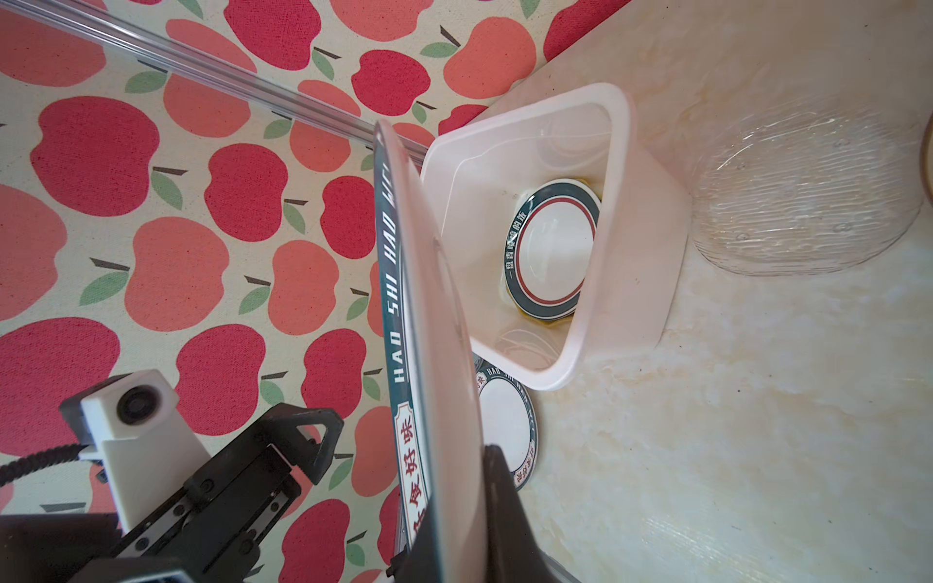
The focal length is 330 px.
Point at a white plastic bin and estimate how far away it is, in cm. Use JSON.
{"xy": [568, 136], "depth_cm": 32.7}
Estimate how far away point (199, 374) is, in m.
0.585
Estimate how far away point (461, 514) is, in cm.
6.8
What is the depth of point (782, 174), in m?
0.291
